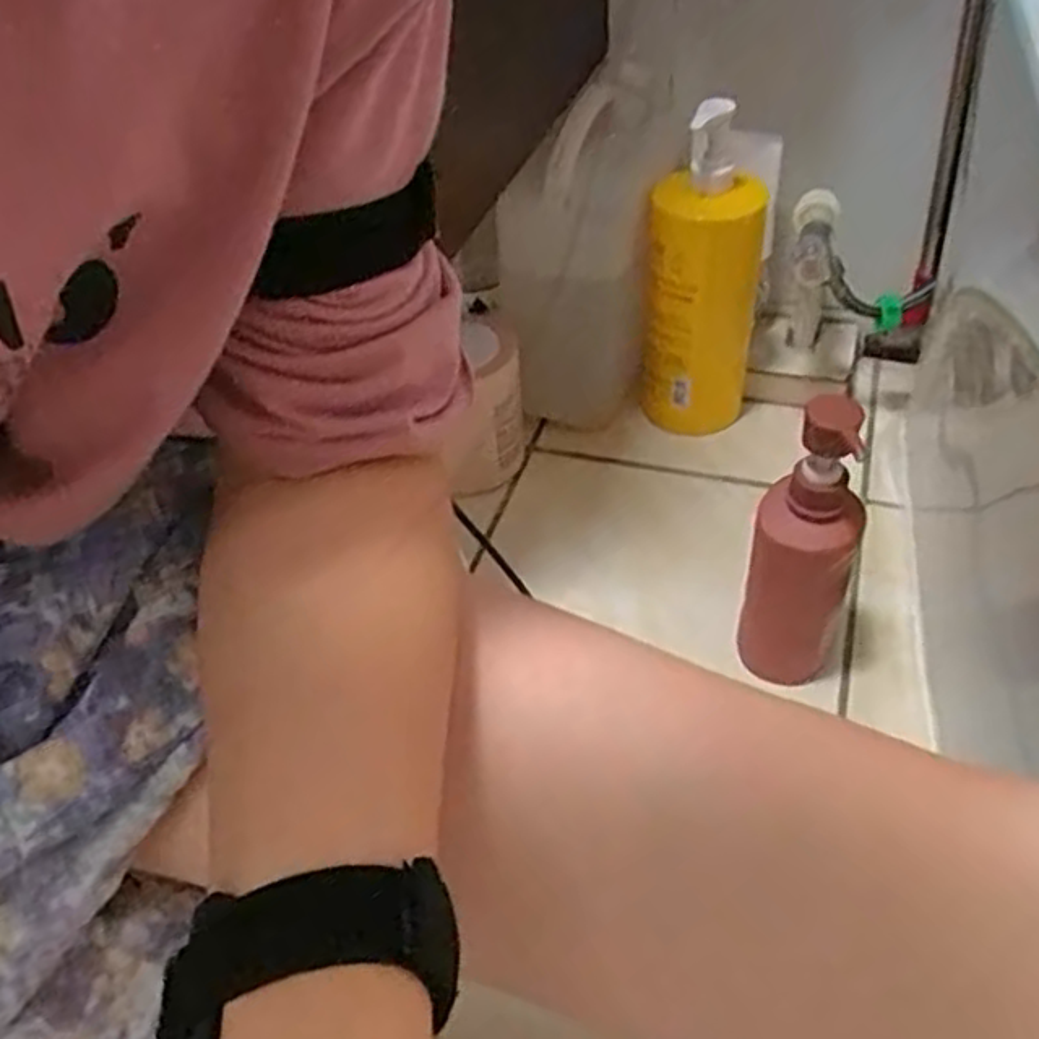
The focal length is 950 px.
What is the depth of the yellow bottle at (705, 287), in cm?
81.0
